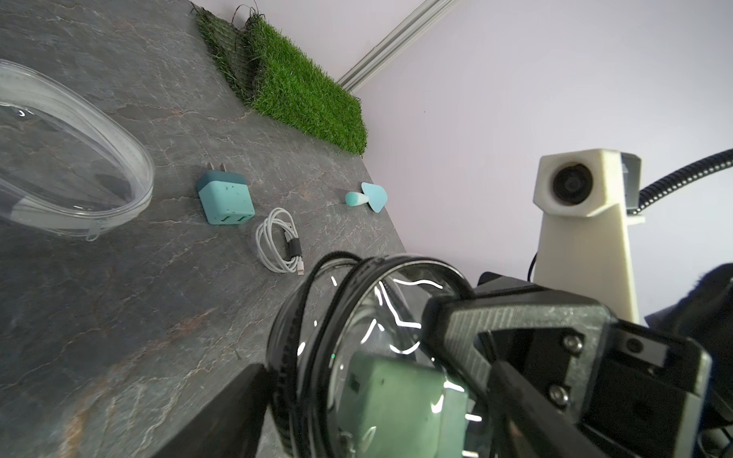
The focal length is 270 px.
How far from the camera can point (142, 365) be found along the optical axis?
0.605ft

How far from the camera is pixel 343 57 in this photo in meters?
0.680

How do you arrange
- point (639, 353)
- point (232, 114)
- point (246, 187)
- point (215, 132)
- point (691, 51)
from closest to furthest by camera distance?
point (639, 353) < point (246, 187) < point (215, 132) < point (232, 114) < point (691, 51)

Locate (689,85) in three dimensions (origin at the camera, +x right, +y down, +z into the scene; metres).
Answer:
(0.614, -0.256, 0.498)

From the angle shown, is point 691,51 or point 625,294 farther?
point 691,51

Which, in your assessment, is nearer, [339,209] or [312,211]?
[312,211]

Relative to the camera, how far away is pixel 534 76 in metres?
0.594

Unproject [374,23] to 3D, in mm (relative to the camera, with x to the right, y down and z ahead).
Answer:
(20, -449, 627)

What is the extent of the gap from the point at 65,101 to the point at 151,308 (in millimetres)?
158

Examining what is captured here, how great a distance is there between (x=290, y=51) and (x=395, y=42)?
1.038ft

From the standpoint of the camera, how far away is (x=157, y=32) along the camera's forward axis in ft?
1.054

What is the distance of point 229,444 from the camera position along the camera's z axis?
77 millimetres

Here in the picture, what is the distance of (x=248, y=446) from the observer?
86 mm

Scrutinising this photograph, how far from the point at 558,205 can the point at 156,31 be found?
17.34 inches

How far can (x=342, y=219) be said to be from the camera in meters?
0.493

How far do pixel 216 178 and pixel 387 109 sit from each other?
1.877 feet

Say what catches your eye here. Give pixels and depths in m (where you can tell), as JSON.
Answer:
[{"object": "green adapter", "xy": [397, 405]}, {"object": "loose adapter", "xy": [226, 198], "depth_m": 0.266}, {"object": "black-rimmed case", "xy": [318, 322]}]

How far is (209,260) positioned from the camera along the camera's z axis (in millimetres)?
254
